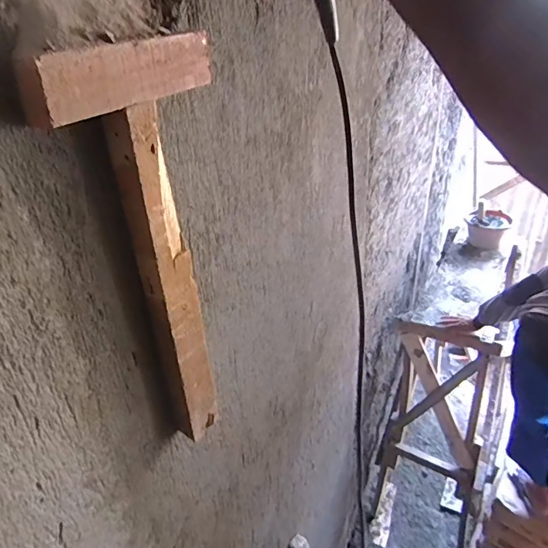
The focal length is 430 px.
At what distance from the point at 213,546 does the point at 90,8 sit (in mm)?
959

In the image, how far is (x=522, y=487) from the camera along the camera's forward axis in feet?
6.012

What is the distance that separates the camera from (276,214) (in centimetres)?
82.0

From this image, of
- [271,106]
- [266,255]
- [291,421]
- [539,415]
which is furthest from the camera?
[539,415]

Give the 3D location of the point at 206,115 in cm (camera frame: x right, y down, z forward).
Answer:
(-9.2, -21.4, 56.3)

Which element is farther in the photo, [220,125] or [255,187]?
[255,187]

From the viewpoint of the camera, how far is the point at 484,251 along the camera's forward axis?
242.0 cm

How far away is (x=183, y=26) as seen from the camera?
1.599 feet

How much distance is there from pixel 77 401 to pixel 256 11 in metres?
0.583

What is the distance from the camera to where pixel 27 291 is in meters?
0.400

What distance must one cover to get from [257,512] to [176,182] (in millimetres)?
905

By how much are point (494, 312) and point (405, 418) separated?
79.0cm

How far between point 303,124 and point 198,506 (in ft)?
2.467

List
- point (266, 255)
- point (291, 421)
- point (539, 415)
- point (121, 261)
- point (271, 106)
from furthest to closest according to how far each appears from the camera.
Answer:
point (539, 415), point (291, 421), point (266, 255), point (271, 106), point (121, 261)

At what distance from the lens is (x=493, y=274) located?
2278mm

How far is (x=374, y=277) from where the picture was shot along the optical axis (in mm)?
1530

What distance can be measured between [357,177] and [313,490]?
1.073 metres

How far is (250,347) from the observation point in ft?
2.809

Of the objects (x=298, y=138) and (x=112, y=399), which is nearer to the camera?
(x=112, y=399)

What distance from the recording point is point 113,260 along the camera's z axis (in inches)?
19.40

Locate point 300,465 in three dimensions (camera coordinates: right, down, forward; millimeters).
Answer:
(80, 590, 1383)

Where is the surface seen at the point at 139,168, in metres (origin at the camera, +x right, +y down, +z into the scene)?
(-0.141, -0.111, 0.435)
